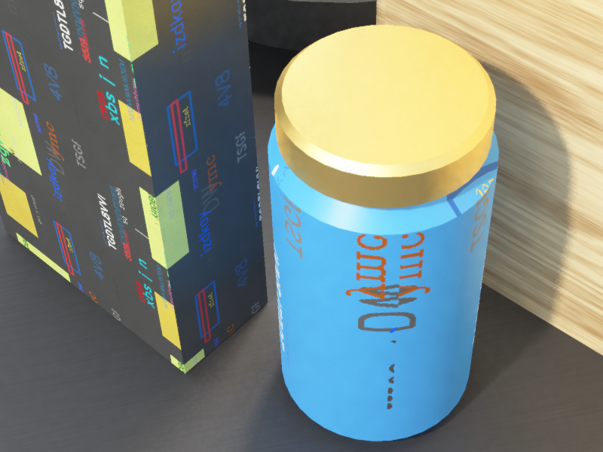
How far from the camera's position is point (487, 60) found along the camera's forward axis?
348 millimetres

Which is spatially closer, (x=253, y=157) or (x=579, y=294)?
(x=253, y=157)

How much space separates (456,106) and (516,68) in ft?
0.172

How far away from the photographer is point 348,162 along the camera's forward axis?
28.6 cm

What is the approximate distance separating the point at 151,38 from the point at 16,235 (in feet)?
0.521

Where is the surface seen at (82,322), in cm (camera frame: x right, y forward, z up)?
(-7.4, 40.9, -3.2)

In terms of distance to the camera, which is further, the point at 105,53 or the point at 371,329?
the point at 371,329

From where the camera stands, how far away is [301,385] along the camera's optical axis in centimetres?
36.6

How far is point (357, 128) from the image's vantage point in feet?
0.961

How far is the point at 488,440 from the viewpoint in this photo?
14.76 inches

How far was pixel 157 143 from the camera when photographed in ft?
1.044

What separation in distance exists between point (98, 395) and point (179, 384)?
1.02 inches

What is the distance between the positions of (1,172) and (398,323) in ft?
0.507

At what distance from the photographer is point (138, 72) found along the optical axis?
11.70 inches

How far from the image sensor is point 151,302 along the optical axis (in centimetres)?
37.7

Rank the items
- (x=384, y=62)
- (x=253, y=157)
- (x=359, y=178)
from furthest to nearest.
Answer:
(x=253, y=157) > (x=384, y=62) > (x=359, y=178)

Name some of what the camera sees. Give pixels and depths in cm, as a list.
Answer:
- jar [381,226]: 29.6 cm

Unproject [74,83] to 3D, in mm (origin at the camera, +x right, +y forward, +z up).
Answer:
(-60, 323, 38)
